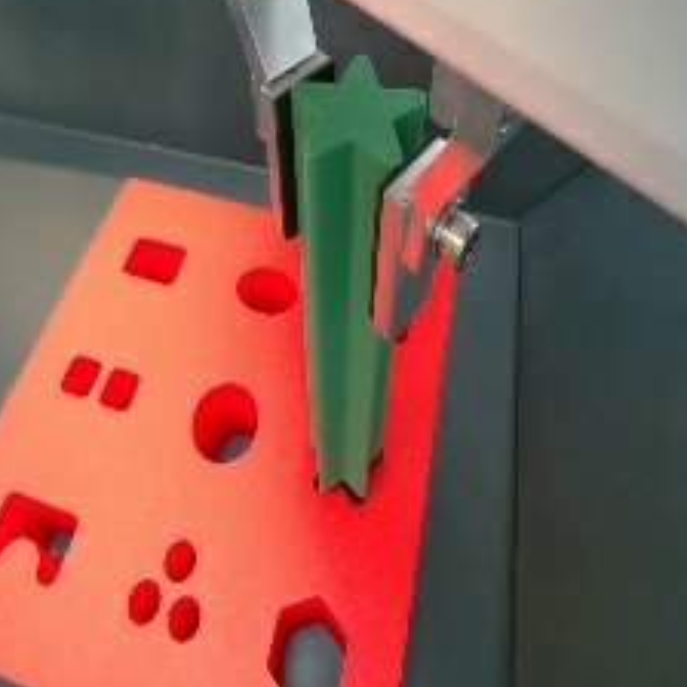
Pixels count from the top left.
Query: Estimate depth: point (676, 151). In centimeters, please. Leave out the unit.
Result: 6.5
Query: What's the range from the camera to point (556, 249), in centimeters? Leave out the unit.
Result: 34.2
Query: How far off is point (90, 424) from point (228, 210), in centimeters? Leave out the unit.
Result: 13.5
